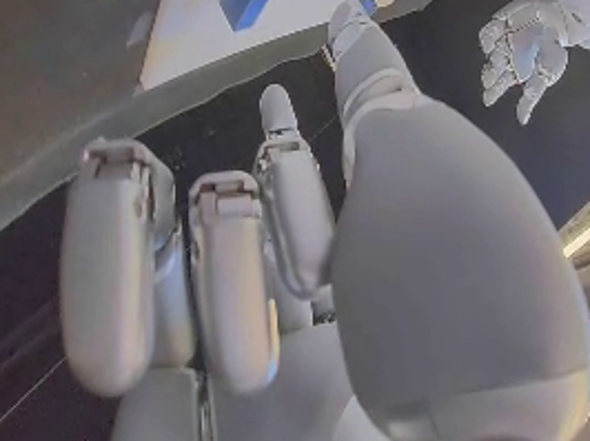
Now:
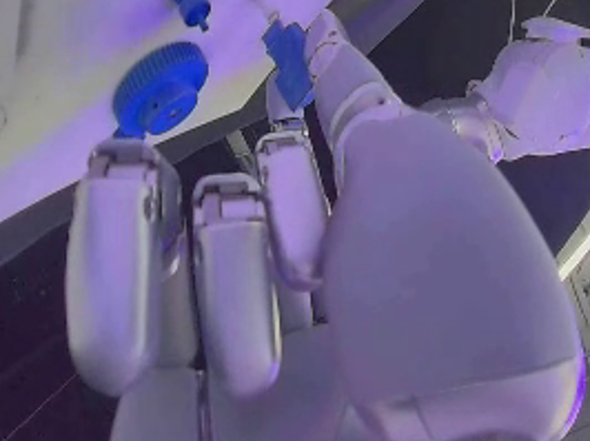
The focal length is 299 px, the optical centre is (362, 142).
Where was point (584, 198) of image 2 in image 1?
out of view
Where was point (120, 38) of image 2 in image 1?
out of view
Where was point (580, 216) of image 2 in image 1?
out of view
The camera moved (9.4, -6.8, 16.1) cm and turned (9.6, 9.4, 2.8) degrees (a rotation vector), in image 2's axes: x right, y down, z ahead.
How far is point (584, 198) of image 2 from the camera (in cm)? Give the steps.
Match in image 1: out of view, so can't triangulate
Depth ≈ 115.9 cm
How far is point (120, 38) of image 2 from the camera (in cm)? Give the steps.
Match in image 1: out of view, so can't triangulate
Depth ≈ 10.5 cm
